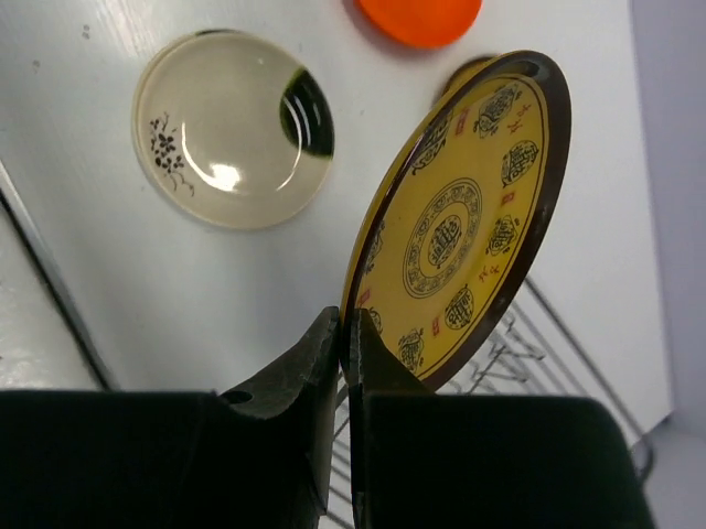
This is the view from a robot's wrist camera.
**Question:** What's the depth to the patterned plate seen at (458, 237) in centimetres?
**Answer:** 19.6

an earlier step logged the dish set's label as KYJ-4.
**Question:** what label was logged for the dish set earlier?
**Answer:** the label logged for the dish set was KYJ-4.

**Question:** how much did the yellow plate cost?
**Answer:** i can't tell the price of the yellow plate from this photo.

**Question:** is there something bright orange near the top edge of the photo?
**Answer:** yes, part of a bright orange object shows at the top.

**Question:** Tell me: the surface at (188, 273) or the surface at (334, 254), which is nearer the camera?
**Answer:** surface at (188, 273)

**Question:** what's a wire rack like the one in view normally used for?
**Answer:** holding or drying dishes

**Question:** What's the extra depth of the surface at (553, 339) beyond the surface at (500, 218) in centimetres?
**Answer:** 35.9

